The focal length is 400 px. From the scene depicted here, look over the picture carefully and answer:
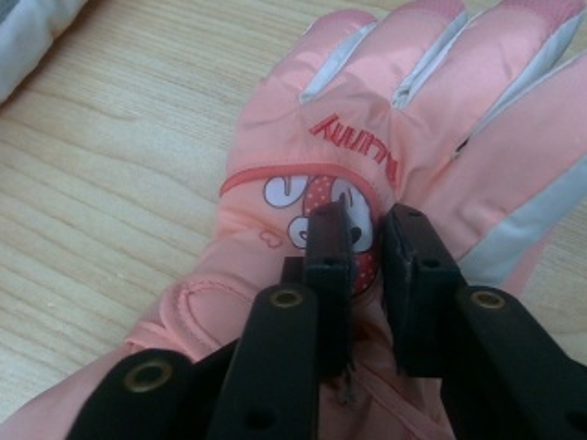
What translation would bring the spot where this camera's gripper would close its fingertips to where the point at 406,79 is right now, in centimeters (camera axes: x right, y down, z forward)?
(1.5, -4.7, 0.2)

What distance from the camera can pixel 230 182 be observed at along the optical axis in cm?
11.2

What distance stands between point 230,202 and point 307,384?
0.066 meters

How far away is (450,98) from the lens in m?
0.107

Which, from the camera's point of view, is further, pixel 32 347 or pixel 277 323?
pixel 32 347

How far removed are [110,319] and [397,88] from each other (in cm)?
11.1

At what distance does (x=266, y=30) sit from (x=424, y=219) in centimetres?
11.3

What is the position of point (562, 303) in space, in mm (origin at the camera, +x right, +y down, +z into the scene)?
(89, 28, 124)

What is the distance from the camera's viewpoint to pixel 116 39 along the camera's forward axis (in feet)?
0.535

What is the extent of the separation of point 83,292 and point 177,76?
3.35 inches

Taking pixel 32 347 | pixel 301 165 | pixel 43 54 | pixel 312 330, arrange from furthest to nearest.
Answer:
pixel 43 54 → pixel 32 347 → pixel 301 165 → pixel 312 330

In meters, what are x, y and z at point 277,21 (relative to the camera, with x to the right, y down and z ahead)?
(-0.006, -0.082, 0.164)

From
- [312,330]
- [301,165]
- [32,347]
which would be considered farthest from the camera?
[32,347]

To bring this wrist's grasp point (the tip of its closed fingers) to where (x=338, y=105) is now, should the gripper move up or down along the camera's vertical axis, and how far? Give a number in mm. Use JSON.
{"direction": "up", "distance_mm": 38}

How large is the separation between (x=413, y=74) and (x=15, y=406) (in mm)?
149

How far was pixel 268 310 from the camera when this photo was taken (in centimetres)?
6.9

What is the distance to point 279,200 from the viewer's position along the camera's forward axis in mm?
105

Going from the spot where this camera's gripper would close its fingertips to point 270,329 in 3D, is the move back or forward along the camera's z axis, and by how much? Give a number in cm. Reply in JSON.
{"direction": "back", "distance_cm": 4.7}

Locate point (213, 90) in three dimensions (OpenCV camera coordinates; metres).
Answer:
(-0.030, -0.049, 0.154)

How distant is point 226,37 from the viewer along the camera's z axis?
16.2 centimetres

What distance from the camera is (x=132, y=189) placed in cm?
14.1

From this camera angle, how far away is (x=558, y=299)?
125mm

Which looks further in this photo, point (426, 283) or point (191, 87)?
point (191, 87)

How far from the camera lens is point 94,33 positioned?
0.164 metres

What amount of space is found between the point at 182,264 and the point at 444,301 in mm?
87

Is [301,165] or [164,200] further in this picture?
[164,200]

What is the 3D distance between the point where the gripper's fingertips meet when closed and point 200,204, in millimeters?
57
